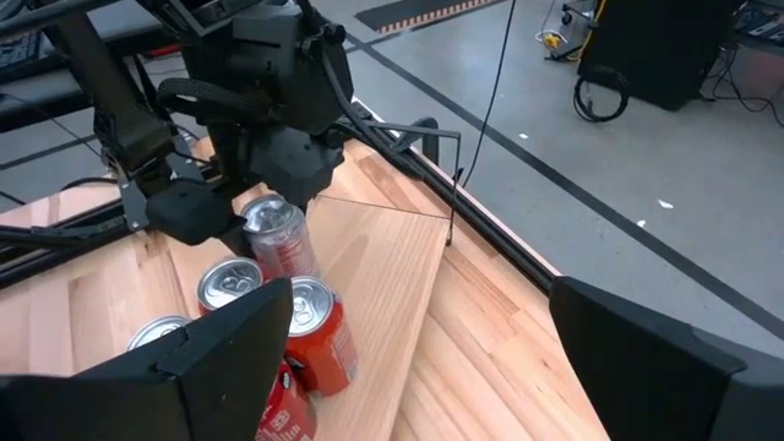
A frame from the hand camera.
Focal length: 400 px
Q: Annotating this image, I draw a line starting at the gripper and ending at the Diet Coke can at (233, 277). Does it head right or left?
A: left
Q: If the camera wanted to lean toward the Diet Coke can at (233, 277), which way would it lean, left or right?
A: left
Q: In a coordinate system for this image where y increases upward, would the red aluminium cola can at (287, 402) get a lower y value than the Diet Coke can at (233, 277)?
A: yes
